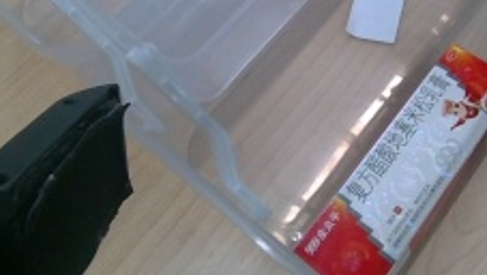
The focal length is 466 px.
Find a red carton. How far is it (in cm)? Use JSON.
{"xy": [408, 177], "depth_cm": 22.0}
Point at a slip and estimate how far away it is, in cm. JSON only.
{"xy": [378, 7], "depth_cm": 30.2}
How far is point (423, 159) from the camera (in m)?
0.223
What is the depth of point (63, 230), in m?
0.072
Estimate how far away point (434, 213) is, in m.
0.220
